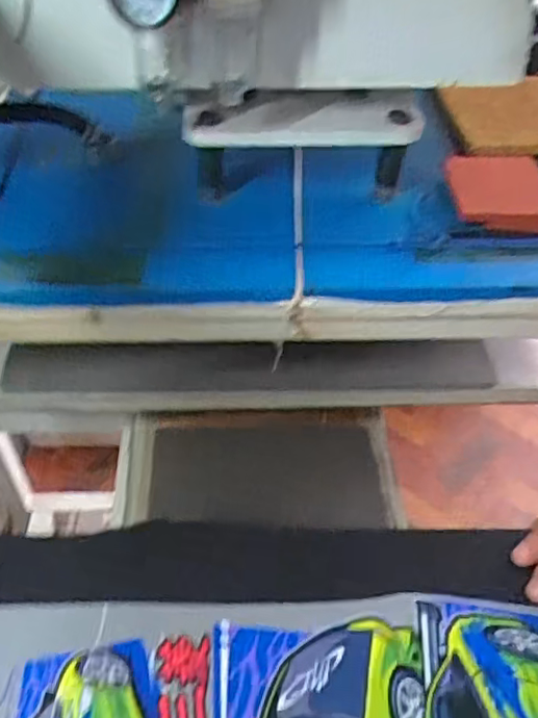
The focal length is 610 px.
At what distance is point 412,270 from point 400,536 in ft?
0.642

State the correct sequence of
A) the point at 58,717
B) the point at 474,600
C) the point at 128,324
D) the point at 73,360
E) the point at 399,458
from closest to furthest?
the point at 58,717 → the point at 474,600 → the point at 128,324 → the point at 73,360 → the point at 399,458

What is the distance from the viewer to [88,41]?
1.402 ft

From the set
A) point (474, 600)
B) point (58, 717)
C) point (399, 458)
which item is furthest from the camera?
point (399, 458)

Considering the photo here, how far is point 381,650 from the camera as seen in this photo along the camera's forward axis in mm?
384

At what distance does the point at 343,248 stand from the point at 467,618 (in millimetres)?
272

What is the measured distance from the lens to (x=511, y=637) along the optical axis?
0.395 meters

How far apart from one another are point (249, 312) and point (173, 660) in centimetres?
23.8

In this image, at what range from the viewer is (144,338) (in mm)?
472

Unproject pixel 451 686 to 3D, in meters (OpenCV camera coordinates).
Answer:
(0.108, 0.195, 0.370)

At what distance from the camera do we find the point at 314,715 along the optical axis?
0.357 m

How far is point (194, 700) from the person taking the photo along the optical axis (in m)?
0.358

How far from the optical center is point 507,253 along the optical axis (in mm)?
482

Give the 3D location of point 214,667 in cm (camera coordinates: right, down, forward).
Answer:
(-3.3, 18.9, 37.1)

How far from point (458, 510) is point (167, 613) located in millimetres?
1305

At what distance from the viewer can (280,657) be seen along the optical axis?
37.8cm

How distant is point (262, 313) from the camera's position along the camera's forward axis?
0.454m

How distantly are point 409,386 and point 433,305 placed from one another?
12.8 cm

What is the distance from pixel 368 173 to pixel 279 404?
0.217m

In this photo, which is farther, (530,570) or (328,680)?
(530,570)

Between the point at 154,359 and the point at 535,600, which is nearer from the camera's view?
the point at 535,600

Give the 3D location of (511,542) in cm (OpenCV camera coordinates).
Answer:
(17.0, 12.9, 44.1)
